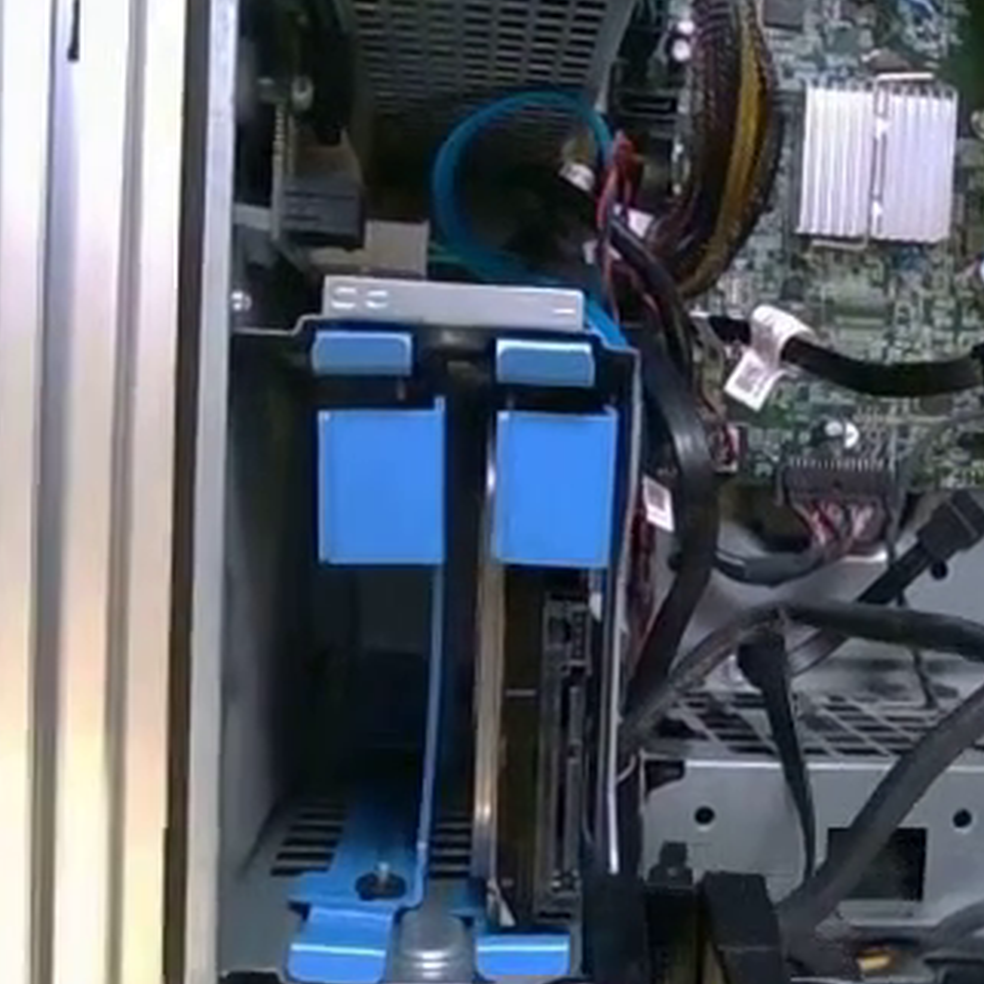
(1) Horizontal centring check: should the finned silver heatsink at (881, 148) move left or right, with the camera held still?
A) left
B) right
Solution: A) left
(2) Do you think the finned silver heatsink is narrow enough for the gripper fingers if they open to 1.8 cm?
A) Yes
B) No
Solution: B) No
